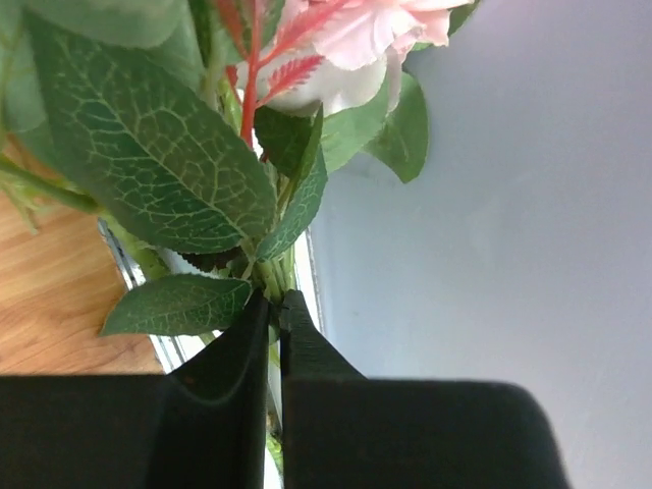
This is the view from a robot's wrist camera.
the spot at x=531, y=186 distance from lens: 10.8cm
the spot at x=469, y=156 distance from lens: 11.9cm
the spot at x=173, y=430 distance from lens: 3.5cm
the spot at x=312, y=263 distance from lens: 21.3cm
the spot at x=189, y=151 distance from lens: 8.2cm
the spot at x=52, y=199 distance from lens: 9.2cm
